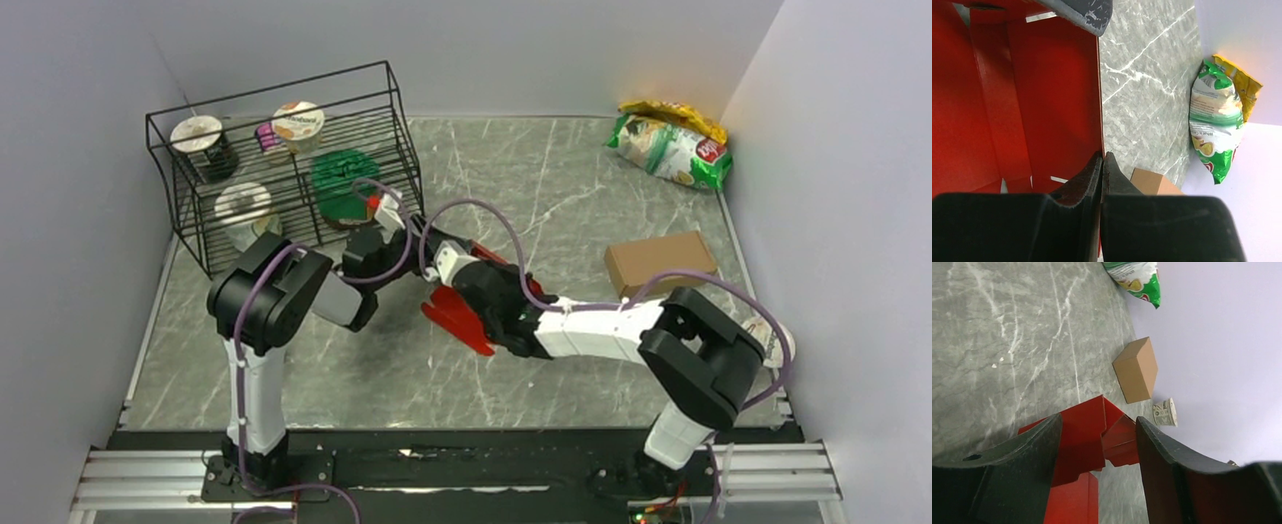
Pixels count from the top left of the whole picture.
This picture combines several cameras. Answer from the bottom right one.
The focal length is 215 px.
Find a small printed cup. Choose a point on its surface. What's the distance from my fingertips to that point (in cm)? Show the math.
Where the fingertips would meet: pixel (1097, 419), depth ≈ 14.9 cm
Small printed cup: pixel (1164, 412), depth ≈ 62.2 cm
Ahead = object depth - fingertip depth = 62.2 - 14.9 = 47.3 cm
Right of the fingertips ≈ 17.5 cm
Down from the fingertips ≈ 3.5 cm
Total distance = √(ahead² + right² + down²) = √(47.3² + 17.5² + 3.5²) = 50.6 cm
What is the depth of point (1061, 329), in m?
0.280
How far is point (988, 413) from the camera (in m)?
0.163
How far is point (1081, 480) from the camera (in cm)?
24.0
